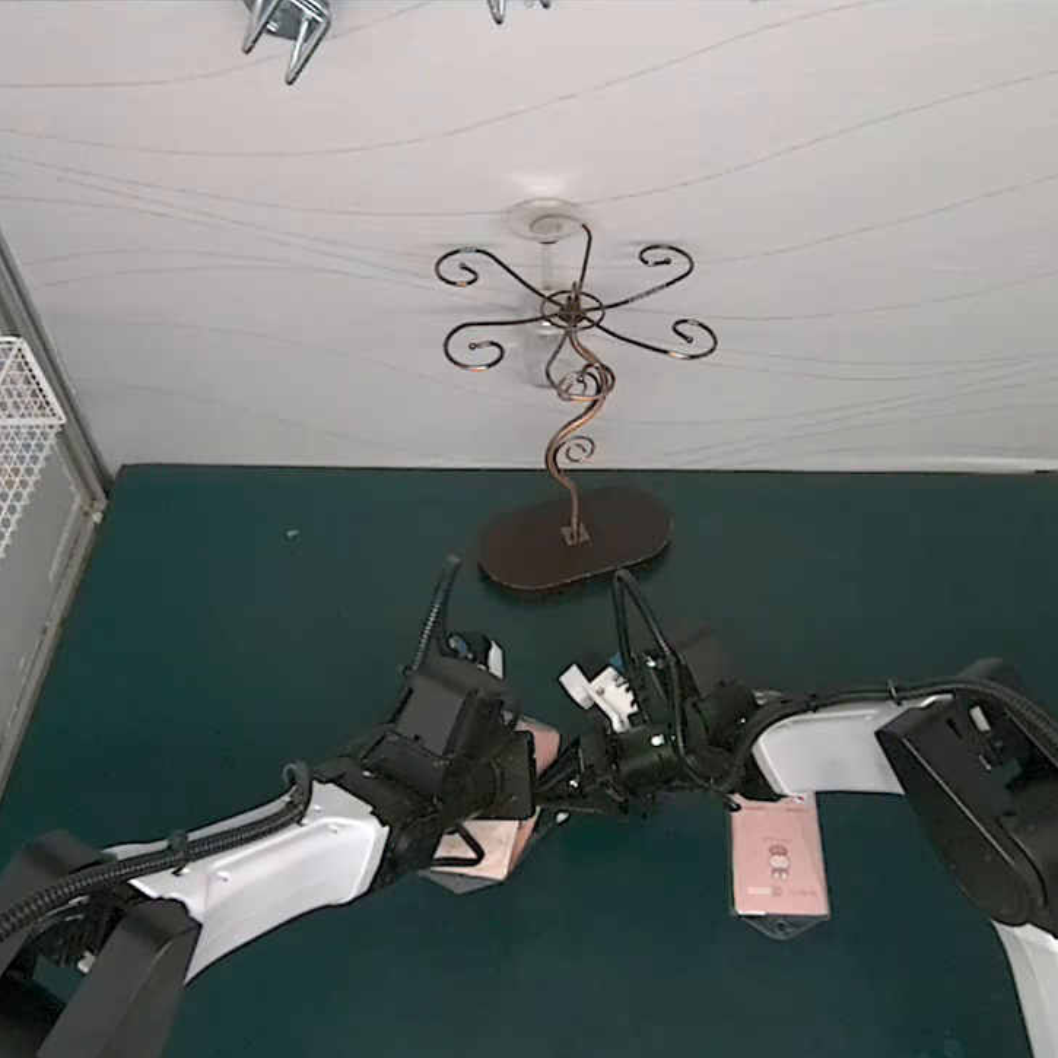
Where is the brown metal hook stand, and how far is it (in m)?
(559, 545), 1.159 m
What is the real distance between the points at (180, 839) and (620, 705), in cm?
50.2
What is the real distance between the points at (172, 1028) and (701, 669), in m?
0.481
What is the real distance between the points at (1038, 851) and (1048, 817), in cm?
2.5
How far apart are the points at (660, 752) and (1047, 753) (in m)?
0.348
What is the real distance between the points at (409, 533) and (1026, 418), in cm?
71.7
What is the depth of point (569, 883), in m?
0.925
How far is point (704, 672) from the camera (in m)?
0.843
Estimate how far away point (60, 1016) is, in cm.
44.6
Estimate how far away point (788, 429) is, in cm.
123.6
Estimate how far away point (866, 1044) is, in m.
0.843
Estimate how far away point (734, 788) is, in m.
0.797
